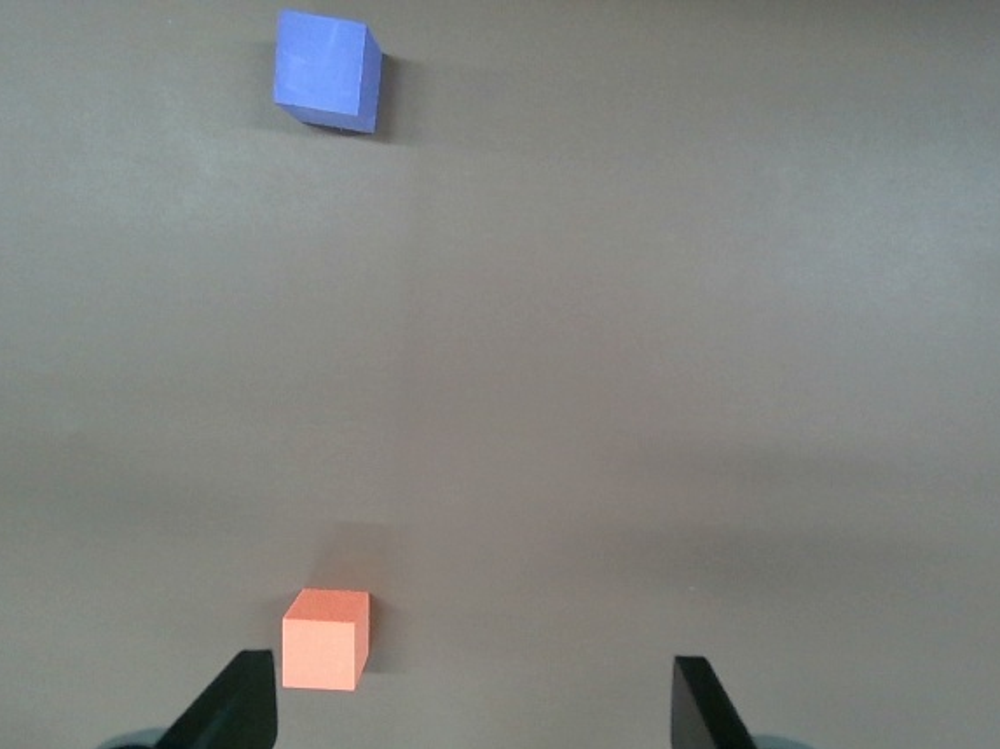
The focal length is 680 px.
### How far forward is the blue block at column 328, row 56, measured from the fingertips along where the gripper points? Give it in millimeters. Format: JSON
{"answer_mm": 334}

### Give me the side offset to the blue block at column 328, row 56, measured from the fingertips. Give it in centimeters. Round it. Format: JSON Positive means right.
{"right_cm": -12}

